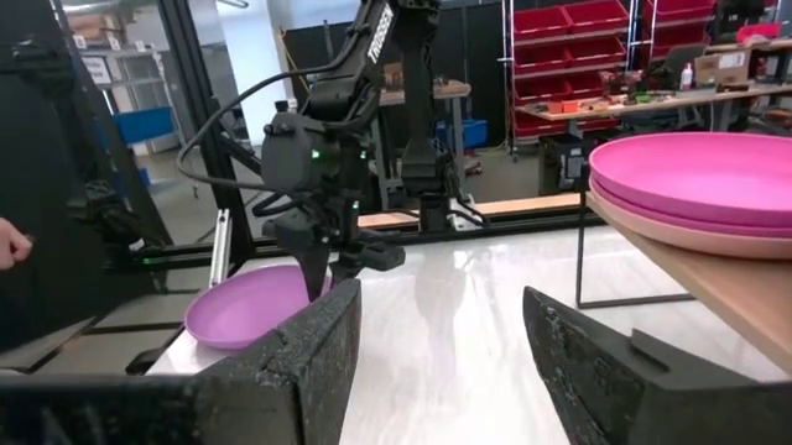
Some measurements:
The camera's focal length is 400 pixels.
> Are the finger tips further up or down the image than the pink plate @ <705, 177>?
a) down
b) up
a
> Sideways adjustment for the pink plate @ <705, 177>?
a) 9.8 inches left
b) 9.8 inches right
b
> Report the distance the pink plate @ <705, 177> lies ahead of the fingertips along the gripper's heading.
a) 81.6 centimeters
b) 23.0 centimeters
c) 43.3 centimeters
b
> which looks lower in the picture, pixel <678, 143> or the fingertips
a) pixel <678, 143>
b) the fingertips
b
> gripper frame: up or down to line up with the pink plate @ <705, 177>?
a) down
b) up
a
